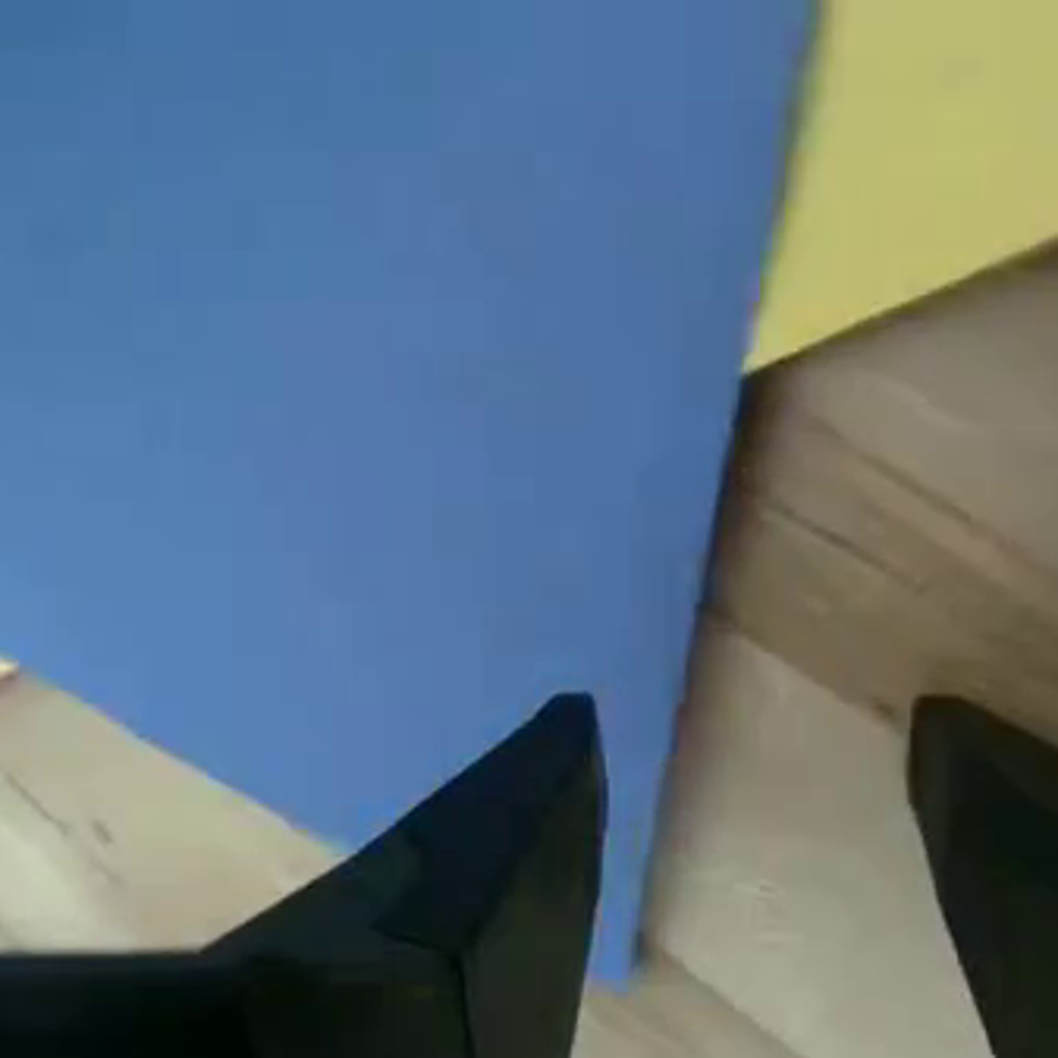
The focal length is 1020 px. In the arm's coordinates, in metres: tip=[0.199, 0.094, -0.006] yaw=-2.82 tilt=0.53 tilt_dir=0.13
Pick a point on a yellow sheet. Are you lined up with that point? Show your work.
Yellow sheet: at (1009, 114)
Where the gripper would land: (790, 735)
Gap right in the picture ≈ 0.018 m
Gap up in the picture ≈ 0.061 m
Picture right, in the arm's axes = (cos(yaw), sin(yaw)) = (cos(-2.82), sin(-2.82)) = (-0.949, -0.316)
Picture up, in the arm's axes = (-sin(yaw), cos(yaw)) = (0.316, -0.949)
Move = gap right · picture right + gap up · picture up = 0.018 · (-0.949, -0.316) + 0.061 · (0.316, -0.949) = (0.002, -0.064) m
Target = tip + move = (0.199, 0.094) + (0.002, -0.064) = (0.201, 0.030) m
Distance to move = √(0.002² + (-0.064)²) = 0.064 m
Lined up (within 0.02 m)? 0.064 ≥ 0.02, so no
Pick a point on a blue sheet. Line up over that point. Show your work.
Blue sheet: at (221, 299)
Where the gripper would land: (790, 735)
Gap right in the picture ≈ -0.080 m
Gap up in the picture ≈ 0.046 m
Picture right, in the arm's axes = (cos(yaw), sin(yaw)) = (cos(-2.82), sin(-2.82)) = (-0.949, -0.316)
Picture up, in the arm's axes = (-sin(yaw), cos(yaw)) = (0.316, -0.949)
Move = gap right · picture right + gap up · picture up = -0.080 · (-0.949, -0.316) + 0.046 · (0.316, -0.949) = (0.090, -0.018) m
Target = tip + move = (0.199, 0.094) + (0.090, -0.018) = (0.289, 0.076) m
Distance to move = √(0.090² + (-0.018)²) = 0.092 m
Lined up to begin with (within 0.02 m)? 0.092 ≥ 0.02, so no
